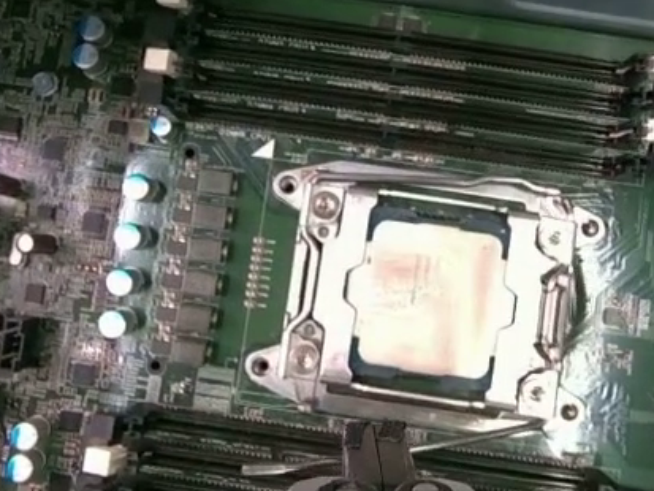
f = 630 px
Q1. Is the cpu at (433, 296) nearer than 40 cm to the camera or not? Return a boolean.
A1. true

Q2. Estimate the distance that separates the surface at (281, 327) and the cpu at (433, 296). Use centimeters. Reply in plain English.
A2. Straight-line distance, the surface at (281, 327) to the cpu at (433, 296): 4.7 cm.

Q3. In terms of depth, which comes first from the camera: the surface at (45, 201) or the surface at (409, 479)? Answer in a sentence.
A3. Of the surface at (45, 201) and the surface at (409, 479), the lower depth value goes to the surface at (409, 479).

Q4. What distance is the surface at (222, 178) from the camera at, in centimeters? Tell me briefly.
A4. The surface at (222, 178) is at a depth of 19.0 cm.

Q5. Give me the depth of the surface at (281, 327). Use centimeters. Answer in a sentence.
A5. The distance between the lens and the surface at (281, 327) is 19.6 cm.

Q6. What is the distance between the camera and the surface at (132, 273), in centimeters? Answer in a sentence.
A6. The surface at (132, 273) lies at roughly 19.1 cm from the camera.

